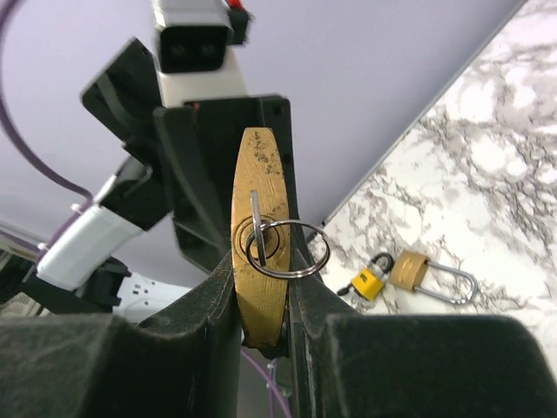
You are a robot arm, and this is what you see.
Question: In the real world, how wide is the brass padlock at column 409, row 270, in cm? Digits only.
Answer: 4.6

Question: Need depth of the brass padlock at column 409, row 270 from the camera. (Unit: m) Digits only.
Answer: 0.494

